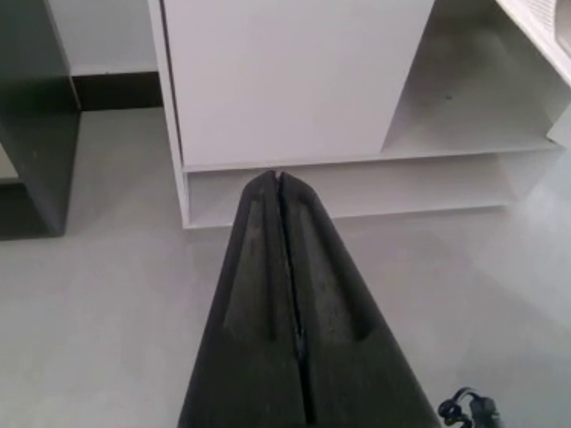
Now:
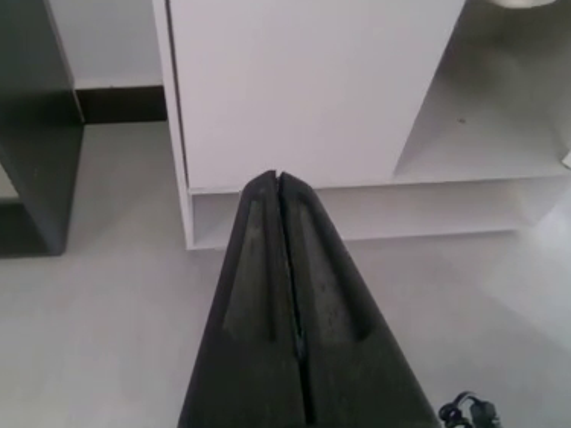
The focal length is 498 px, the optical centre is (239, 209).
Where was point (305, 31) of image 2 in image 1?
[292, 5]
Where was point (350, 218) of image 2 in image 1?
[342, 195]
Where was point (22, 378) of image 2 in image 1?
[25, 355]
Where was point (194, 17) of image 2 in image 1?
out of view
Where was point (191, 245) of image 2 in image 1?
[187, 224]
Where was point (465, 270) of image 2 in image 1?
[454, 244]
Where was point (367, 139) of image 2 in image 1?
[356, 114]
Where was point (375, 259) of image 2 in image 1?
[367, 236]
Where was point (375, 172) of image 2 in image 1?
[364, 148]
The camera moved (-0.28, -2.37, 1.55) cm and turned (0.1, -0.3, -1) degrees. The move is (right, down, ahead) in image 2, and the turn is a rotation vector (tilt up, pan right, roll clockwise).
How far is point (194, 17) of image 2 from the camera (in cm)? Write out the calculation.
Match in image 1: out of view, so can't triangulate
Depth ≈ 35.6 cm
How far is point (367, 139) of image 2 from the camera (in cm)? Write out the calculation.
Match in image 1: (356, 114)
Lens distortion: small
Corrected for the turn = (356, 114) rotated by (-0.1, 0.3, 1) degrees = (360, 117)
Parallax in y = 117 − 139 = -22 px
Pixels from centre = 117 − 209 = -92 px
Depth = (focal length × move down − pixels from centre × move ahead) ÷ parallax = (498 × (-2.37) − (-92) × 1.55) ÷ (-22) = (-1180.26 − (-142.6)) ÷ (-22) = -1037.66 ÷ (-22) = 47.2 cm
